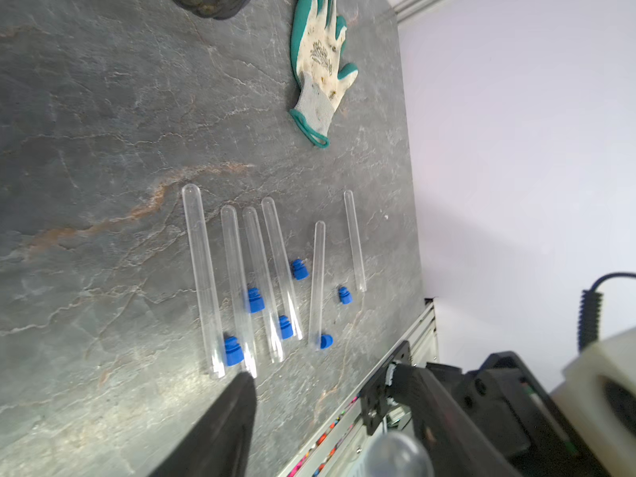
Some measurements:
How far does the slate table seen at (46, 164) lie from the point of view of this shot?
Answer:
About 0.160 meters
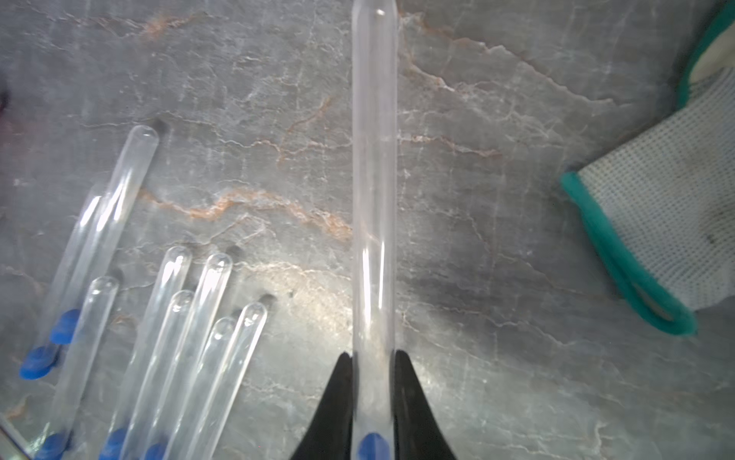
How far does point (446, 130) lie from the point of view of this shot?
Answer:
About 0.123 meters
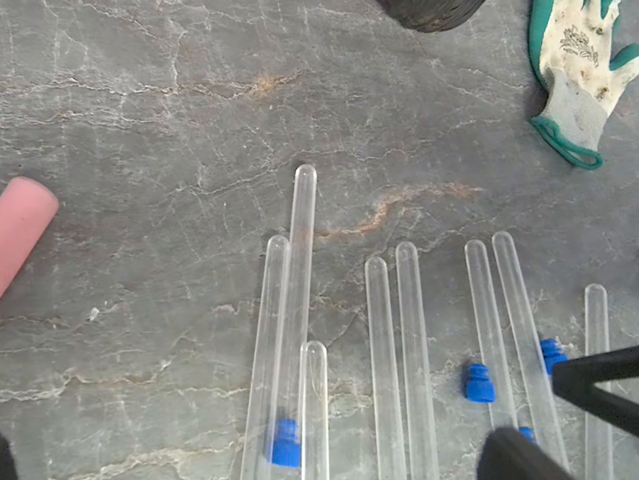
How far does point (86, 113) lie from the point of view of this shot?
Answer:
About 0.245 meters
